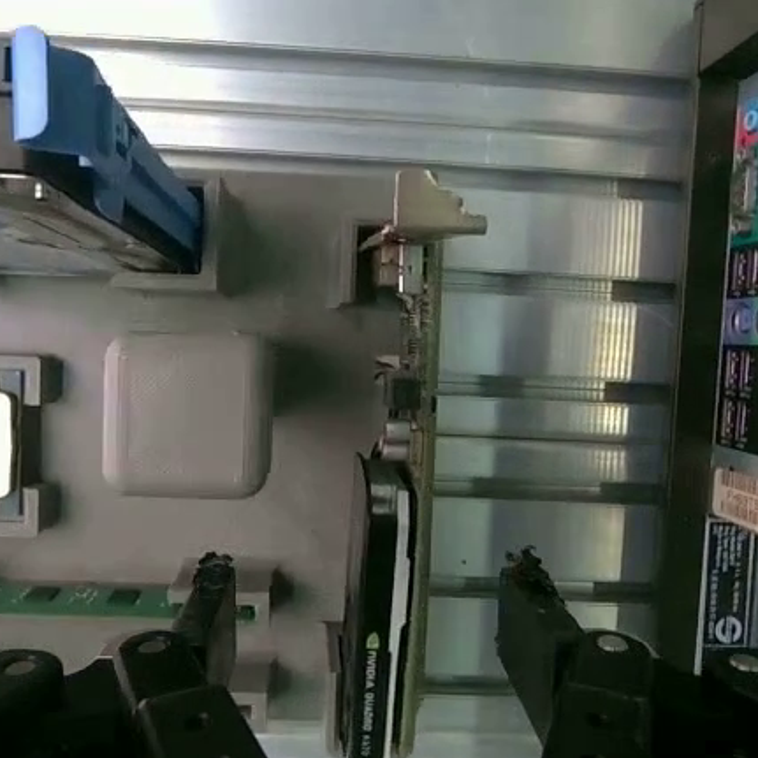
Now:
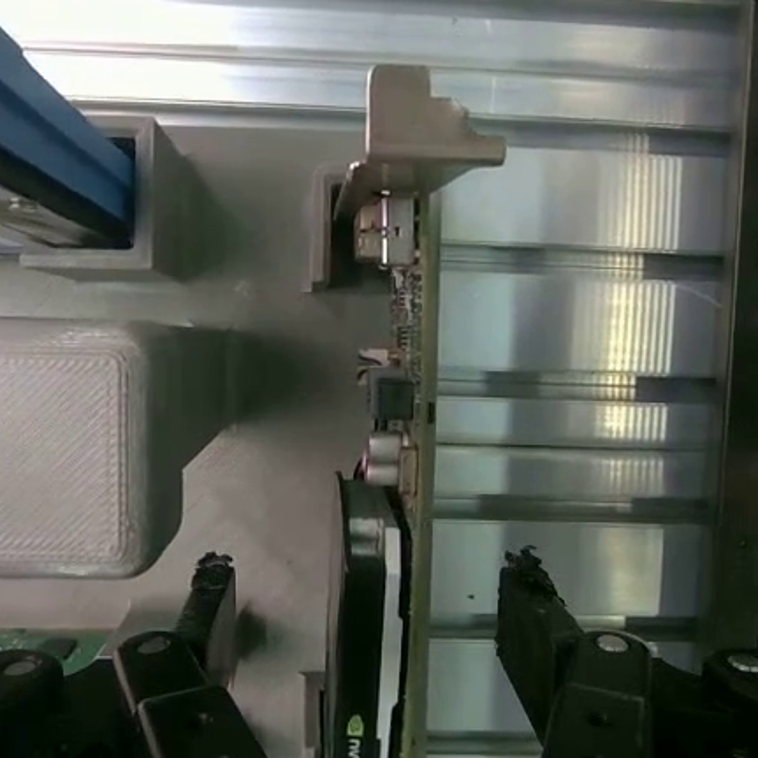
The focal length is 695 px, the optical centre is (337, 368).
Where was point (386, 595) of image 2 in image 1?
[397, 543]
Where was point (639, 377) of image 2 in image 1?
[606, 382]
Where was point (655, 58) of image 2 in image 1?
[622, 120]
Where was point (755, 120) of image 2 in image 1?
[700, 174]
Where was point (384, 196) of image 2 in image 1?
[401, 242]
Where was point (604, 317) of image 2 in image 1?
[577, 332]
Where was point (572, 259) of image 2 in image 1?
[552, 283]
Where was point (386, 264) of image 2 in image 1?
[401, 293]
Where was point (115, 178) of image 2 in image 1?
[191, 220]
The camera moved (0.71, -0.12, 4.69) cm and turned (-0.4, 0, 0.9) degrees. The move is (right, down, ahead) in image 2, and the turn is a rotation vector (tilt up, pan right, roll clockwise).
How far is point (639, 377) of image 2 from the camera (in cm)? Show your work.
Same point in image 1: (606, 382)
Lens distortion: small
Without the rotation = (606, 382) rotated by (0.4, 0, -0.9) degrees = (606, 373)
Shift in x = 606 − 639 = -33 px
Pixels from centre = 606 − 337 = 269 px
Depth = (focal length × move right − pixels from centre × move ahead) / shift = (695 × 0.71 − 269 × 4.69) / (-33) = (493.45 − 1261.61) / (-33) = -768.16 / (-33) = 23.3 cm
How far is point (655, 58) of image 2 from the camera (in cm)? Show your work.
Same point in image 1: (622, 120)
Lens distortion: small
Without the rotation = (622, 120) rotated by (0.4, 0, -0.9) degrees = (619, 110)
Shift in y = 110 − 58 = 52 px
Pixels from centre = 110 − 368 = -258 px
Depth = (focal length × move down − pixels from centre × move ahead) / shift = (695 × (-0.12) − (-258) × 4.69) / 52 = (-83.4 − (-1210.02)) / 52 = 1126.62 / 52 = 21.7 cm
